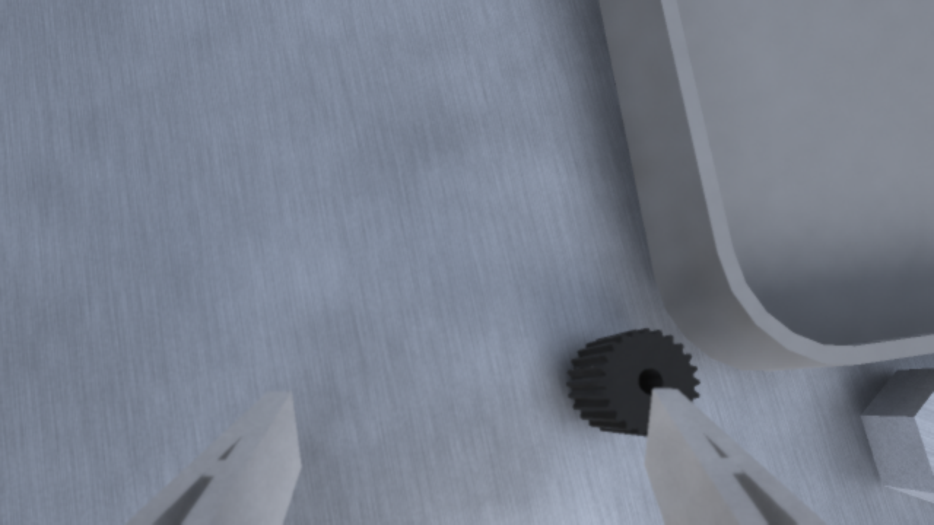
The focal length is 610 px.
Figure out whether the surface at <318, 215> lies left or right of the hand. left
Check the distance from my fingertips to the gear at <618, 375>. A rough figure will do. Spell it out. four centimetres
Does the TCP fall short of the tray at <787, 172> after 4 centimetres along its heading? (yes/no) yes
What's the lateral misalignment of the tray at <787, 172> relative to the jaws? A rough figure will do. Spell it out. nine centimetres right
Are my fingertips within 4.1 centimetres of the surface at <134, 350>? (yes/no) no
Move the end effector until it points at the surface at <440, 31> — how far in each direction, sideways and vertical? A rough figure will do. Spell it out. one centimetre left and seven centimetres up
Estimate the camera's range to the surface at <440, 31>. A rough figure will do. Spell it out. seventeen centimetres
